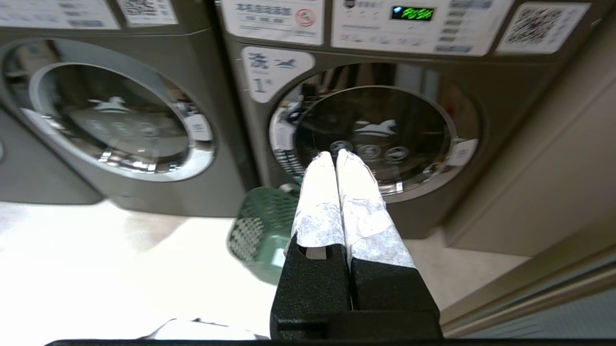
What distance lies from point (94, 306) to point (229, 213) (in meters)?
0.591

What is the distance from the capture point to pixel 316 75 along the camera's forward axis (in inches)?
25.81

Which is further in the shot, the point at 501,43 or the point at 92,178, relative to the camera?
the point at 92,178

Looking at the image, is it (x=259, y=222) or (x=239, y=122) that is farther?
(x=259, y=222)

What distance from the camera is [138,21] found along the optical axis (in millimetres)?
622

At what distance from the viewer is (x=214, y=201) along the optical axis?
4.025 ft

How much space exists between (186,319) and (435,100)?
1.085 meters

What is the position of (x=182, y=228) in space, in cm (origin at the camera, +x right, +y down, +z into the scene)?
(-53.5, 23.1, 132.4)

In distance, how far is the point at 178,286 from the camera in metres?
1.200

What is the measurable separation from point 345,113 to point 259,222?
0.600m

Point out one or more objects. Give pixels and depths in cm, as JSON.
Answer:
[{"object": "basket", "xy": [263, 226], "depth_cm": 120.3}]

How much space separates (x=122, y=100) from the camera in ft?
2.695

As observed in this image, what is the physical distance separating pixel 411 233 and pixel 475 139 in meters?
0.575

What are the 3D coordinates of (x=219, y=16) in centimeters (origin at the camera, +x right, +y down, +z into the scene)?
(-17.5, -30.5, 60.8)

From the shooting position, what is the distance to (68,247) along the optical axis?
1.290 metres

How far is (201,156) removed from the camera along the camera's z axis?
988 millimetres

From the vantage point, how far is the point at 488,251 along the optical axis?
1.257 meters
